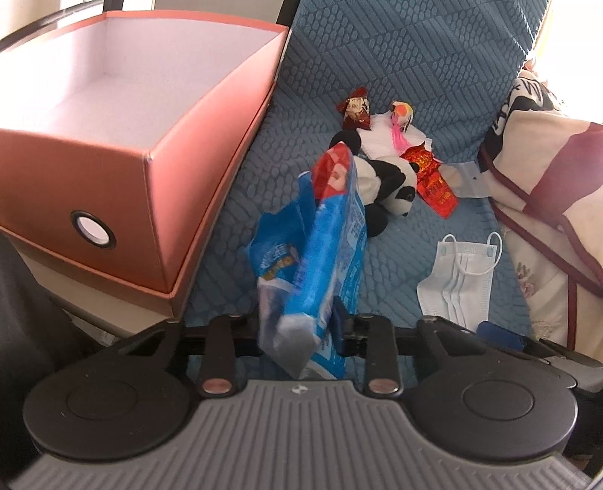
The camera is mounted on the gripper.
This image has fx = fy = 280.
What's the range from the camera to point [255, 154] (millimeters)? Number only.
297
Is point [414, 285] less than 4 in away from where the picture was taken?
No
